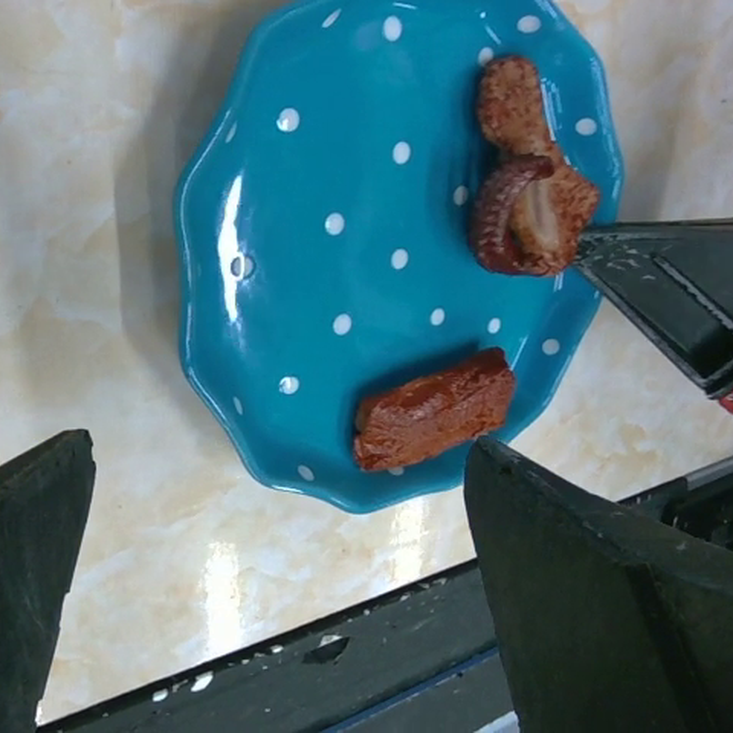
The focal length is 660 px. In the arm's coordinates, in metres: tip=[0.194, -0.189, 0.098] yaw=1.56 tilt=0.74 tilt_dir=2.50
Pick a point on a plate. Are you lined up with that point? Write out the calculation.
Plate: pixel (344, 297)
Going straight down, the gripper lands at: (148, 357)
Offset right in the picture ≈ 0.072 m
Offset up in the picture ≈ 0.017 m
Picture right, in the arm's axes = (cos(yaw), sin(yaw)) = (cos(1.56), sin(1.56)) = (0.011, 1.000)
Picture up, in the arm's axes = (-sin(yaw), cos(yaw)) = (-1.000, 0.011)
Move = offset right × picture right + offset up × picture up = 0.072 × (0.011, 1.000) + 0.017 × (-1.000, 0.011) = (-0.016, 0.072) m
Target = tip + move = (0.194, -0.189) + (-0.016, 0.072) = (0.178, -0.117) m
Distance to move = √((-0.016)² + 0.072²) = 0.074 m
Lined up (within 0.02 m)? 0.074 ≥ 0.02, so no
